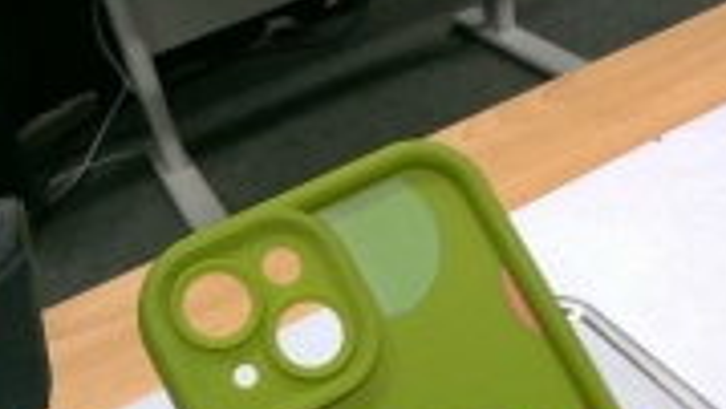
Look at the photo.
### Would you say the point at (468, 74) lies more than 3 meters from where the camera is?
nope

### Would you say the point at (306, 87) lies more than 0.8 meters from where the camera is?
yep

### Would you say the point at (659, 358) lies more than 0.4 meters from where the camera is?
nope

